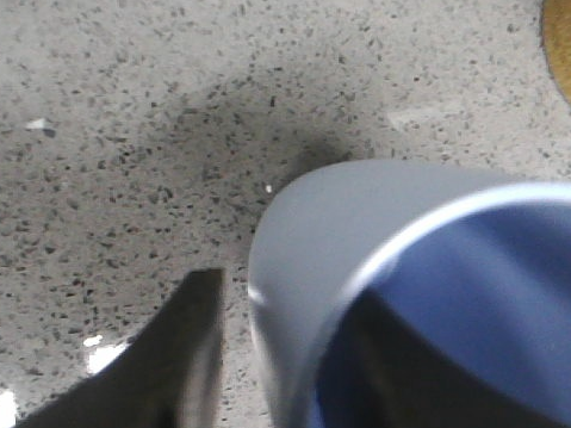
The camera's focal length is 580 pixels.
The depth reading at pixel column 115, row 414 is 7.0 centimeters.
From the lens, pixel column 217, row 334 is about 10.1 centimeters away.
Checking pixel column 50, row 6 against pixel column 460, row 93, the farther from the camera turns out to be pixel column 460, row 93.
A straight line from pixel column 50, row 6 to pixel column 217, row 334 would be 12.0 centimeters long.
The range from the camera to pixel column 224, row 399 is 19.1 centimeters.
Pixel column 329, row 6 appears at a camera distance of 19.5 centimeters.
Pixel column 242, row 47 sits 18.6 centimeters from the camera.
